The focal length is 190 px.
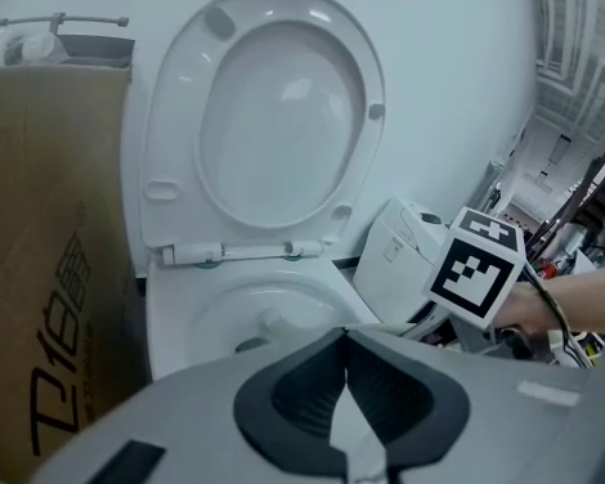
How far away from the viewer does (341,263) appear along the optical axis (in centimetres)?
106.2

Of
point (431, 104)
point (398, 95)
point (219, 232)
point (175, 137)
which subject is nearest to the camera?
point (175, 137)

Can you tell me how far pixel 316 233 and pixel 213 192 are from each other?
213mm

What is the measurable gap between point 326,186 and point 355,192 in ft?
0.23

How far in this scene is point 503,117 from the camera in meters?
0.93

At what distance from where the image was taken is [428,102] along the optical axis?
596 millimetres

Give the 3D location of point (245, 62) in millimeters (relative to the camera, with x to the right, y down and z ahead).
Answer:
(-79, -214, 184)

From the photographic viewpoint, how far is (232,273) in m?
0.33

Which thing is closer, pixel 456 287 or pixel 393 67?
pixel 456 287

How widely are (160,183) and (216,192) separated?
0.243 feet

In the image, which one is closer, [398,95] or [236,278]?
[236,278]

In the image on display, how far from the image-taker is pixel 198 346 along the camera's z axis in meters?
0.29

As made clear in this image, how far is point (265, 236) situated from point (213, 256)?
0.310 ft

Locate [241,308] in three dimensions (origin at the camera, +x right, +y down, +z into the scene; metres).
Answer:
(-0.124, 0.132, 0.382)

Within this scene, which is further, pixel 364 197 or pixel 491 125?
pixel 491 125

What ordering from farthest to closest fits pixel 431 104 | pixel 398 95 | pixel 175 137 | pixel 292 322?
1. pixel 431 104
2. pixel 398 95
3. pixel 292 322
4. pixel 175 137

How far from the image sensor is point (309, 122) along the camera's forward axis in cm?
26.8

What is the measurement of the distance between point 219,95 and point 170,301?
0.27 m

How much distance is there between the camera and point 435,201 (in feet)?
3.86

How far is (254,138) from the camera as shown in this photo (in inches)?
9.75

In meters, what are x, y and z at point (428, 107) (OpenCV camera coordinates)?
(0.517, -0.585, 0.614)

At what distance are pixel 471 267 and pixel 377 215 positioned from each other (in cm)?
86.8

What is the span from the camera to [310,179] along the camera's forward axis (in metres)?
0.32
